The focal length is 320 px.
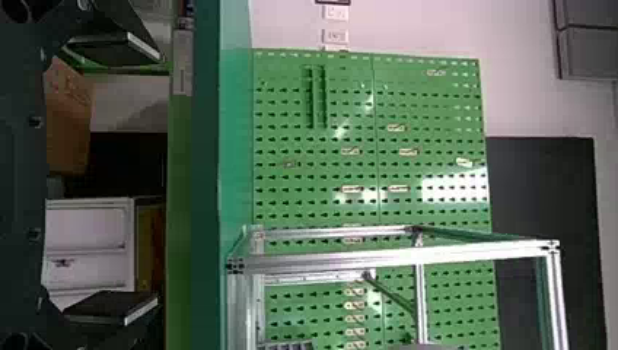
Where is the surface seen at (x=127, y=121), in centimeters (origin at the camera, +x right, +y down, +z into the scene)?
(-70.8, -21.8, 122.6)

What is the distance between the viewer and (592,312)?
1.448 metres

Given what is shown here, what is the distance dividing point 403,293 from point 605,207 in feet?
3.873

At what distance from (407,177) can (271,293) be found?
2.328ft

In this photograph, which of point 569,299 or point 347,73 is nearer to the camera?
point 347,73

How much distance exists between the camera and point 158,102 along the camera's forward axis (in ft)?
4.098

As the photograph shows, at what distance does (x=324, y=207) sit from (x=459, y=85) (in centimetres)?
81.0

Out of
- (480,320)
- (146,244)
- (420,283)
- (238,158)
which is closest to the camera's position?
(238,158)

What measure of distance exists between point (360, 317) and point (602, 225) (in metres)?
1.325

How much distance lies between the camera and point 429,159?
131.9 cm

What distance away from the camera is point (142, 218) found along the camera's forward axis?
834 millimetres

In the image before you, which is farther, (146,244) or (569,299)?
(569,299)

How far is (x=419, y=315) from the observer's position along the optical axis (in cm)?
78.2

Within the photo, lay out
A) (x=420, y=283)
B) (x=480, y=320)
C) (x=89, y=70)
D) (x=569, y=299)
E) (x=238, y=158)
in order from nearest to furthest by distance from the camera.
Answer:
(x=238, y=158) → (x=420, y=283) → (x=89, y=70) → (x=480, y=320) → (x=569, y=299)

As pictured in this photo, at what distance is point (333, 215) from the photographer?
4.064 feet

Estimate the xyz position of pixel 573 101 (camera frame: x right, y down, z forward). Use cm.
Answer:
(134.6, -38.5, 158.1)

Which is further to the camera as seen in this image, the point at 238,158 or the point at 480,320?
the point at 480,320

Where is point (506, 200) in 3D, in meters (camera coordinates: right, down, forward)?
(0.906, 0.106, 1.426)

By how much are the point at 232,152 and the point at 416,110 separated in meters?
1.068

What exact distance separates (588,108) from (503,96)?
477mm

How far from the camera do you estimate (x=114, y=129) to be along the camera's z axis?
121.8cm

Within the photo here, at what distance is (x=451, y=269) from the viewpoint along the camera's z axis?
128.9 centimetres

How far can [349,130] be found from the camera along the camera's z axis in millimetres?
1281
